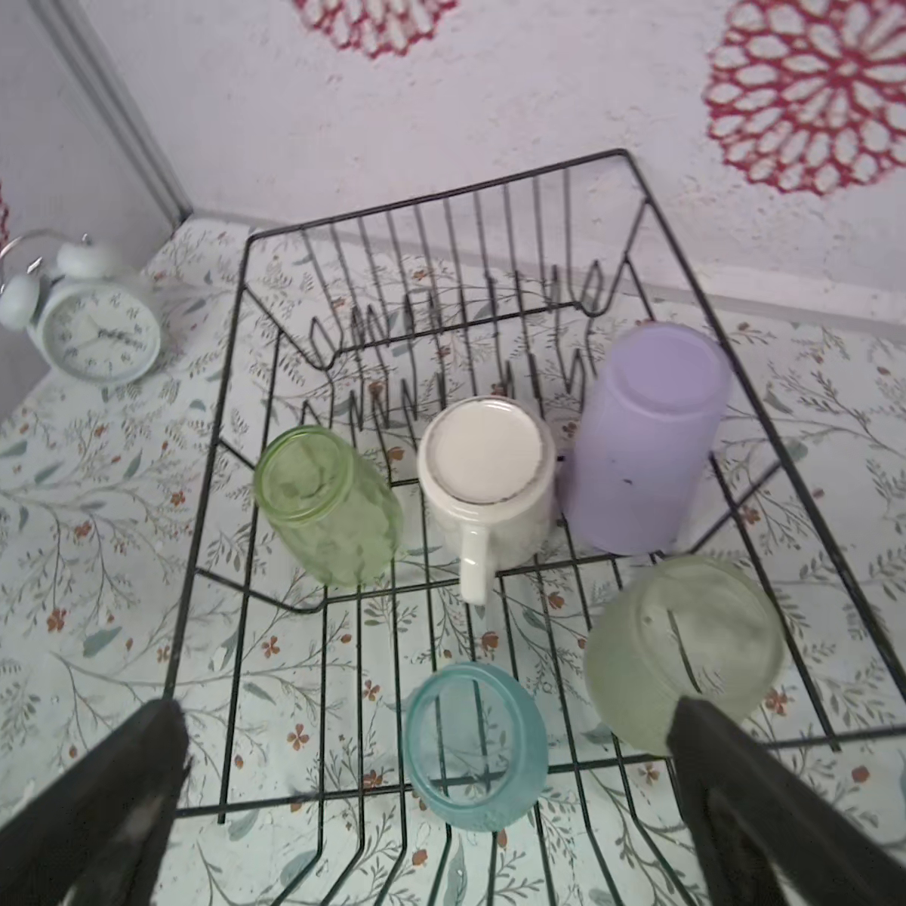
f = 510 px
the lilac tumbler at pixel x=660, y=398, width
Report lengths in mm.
67 millimetres
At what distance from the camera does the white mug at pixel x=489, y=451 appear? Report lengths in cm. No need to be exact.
30 centimetres
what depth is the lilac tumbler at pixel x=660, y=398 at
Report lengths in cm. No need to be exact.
24 centimetres
